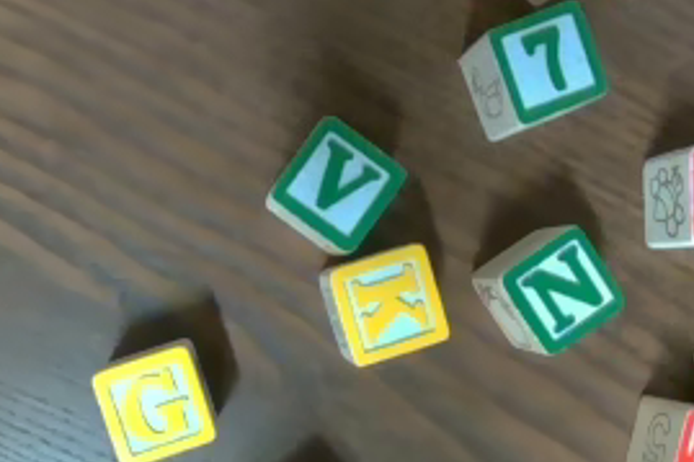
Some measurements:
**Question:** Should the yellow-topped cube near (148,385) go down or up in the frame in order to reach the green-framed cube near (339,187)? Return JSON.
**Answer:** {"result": "up"}

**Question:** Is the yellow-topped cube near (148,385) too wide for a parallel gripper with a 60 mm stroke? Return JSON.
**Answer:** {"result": false}

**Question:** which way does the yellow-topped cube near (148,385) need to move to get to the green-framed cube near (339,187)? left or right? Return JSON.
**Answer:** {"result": "right"}

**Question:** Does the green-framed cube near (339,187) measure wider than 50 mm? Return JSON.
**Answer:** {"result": false}

